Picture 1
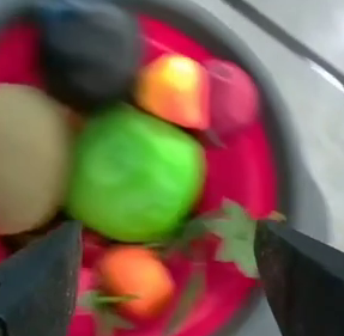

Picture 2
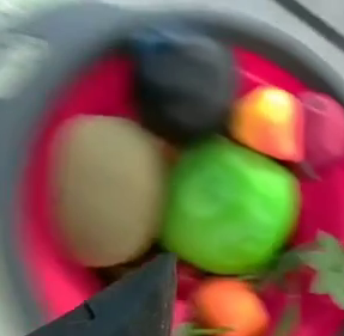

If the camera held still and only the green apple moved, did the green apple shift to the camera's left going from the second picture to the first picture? Yes
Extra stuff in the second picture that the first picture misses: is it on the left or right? Left
